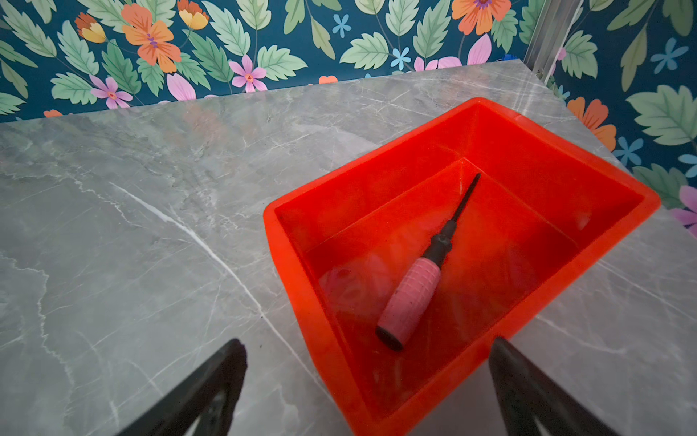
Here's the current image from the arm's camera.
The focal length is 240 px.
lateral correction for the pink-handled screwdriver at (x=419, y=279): right
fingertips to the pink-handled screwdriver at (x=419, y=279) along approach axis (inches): 2.3
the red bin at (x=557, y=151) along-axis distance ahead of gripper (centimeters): 10.1
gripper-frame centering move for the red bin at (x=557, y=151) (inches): right by 5.3; up by 2.0
